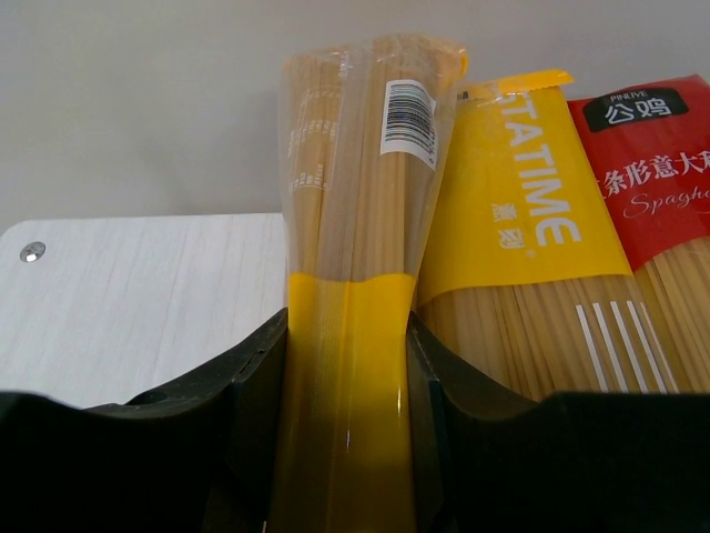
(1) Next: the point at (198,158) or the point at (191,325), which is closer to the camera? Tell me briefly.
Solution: The point at (191,325) is the nearer one.
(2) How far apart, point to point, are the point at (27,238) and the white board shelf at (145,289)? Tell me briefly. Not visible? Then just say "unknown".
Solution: Roughly 2.9 inches in a straight line.
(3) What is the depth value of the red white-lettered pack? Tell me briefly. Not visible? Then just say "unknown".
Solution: Maybe 6.8 inches.
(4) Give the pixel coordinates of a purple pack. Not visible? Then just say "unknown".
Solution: unknown
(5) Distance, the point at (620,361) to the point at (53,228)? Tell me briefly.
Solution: Somewhere around 10.1 inches.
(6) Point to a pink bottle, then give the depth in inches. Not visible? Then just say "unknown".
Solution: unknown
